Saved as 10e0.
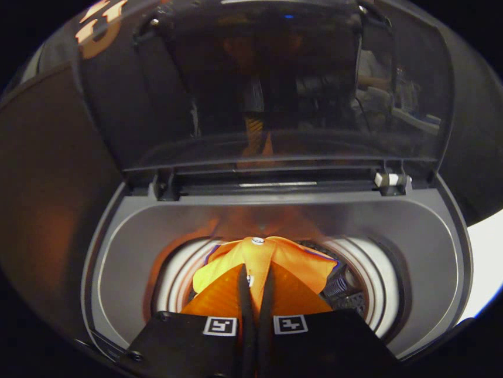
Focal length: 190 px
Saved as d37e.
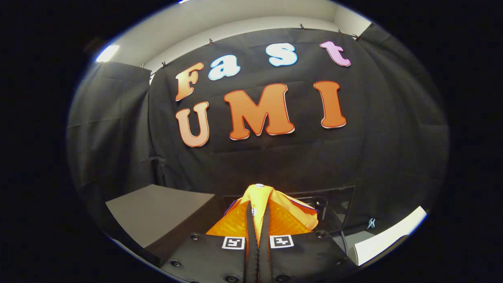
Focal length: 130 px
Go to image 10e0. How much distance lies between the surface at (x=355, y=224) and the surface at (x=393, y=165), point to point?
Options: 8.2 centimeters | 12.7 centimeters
8.2 centimeters
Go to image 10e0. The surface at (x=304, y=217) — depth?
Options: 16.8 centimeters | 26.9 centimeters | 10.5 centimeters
16.8 centimeters
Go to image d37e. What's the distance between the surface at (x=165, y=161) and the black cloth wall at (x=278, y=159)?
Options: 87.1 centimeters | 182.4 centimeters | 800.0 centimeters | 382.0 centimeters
87.1 centimeters
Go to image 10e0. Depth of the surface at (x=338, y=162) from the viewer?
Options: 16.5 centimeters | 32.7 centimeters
16.5 centimeters
